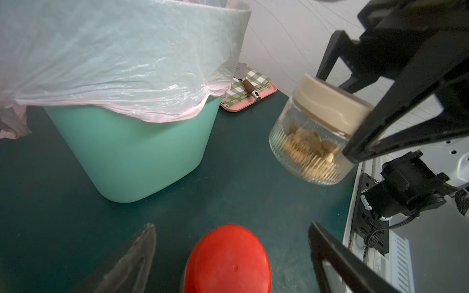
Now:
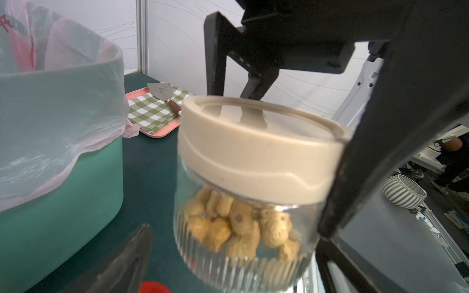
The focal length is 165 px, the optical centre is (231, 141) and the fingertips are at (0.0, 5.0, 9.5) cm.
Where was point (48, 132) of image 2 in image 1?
[195, 68]
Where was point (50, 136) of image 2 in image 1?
[196, 72]
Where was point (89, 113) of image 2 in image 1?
[220, 60]
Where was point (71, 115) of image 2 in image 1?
[211, 57]
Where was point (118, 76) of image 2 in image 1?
[244, 30]
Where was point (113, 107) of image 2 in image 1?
[232, 61]
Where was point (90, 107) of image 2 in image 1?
[222, 55]
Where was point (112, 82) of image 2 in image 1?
[241, 34]
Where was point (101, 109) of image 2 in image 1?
[227, 59]
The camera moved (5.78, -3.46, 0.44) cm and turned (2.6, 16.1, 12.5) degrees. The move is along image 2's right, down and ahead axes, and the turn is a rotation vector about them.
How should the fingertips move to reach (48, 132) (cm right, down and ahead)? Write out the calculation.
In image 1: (195, 68)
Lens distortion: small
With the camera's turn undone = (195, 68) rotated by (-2.6, -16.1, -12.5) degrees = (127, 84)
Disparity in x = 127 − 48 = 79 px
Pixels from centre = 127 − 231 = -104 px
Depth = (focal length × move right − pixels from centre × move ahead) ÷ disparity = (165 × 5.78 − (-104) × 0.44) ÷ 79 = (953.7 − (-45.76)) ÷ 79 = 999.46 ÷ 79 = 12.7 cm
Right of the camera = (x − centre x) × depth ÷ focal length = (48 − 231) × 12.7 ÷ 165 = -14.1 cm
Down from the camera = (y − centre y) × depth ÷ focal length = (132 − 141) × 12.7 ÷ 165 = -0.7 cm
From the fingertips = (right, down, depth) − fingertips = (-14.1, -0.7, 12.7) − (0.0, 5.0, 9.5) = (-14.1, -5.7, 3.2) cm
Would the fingertips close on that exact spot? no
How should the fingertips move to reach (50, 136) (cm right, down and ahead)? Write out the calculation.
In image 1: (196, 72)
Lens distortion: small
With the camera's turn undone = (196, 72) rotated by (-2.6, -16.1, -12.5) degrees = (129, 88)
Disparity in x = 129 − 50 = 79 px
Pixels from centre = 129 − 231 = -102 px
Depth = (focal length × move right − pixels from centre × move ahead) ÷ disparity = (165 × 5.78 − (-102) × 0.44) ÷ 79 = (953.7 − (-44.88)) ÷ 79 = 998.58 ÷ 79 = 12.6 cm
Right of the camera = (x − centre x) × depth ÷ focal length = (50 − 231) × 12.6 ÷ 165 = -13.8 cm
Down from the camera = (y − centre y) × depth ÷ focal length = (136 − 141) × 12.6 ÷ 165 = -0.4 cm
From the fingertips = (right, down, depth) − fingertips = (-13.8, -0.4, 12.6) − (0.0, 5.0, 9.5) = (-13.8, -5.4, 3.1) cm
Would the fingertips close on that exact spot? no
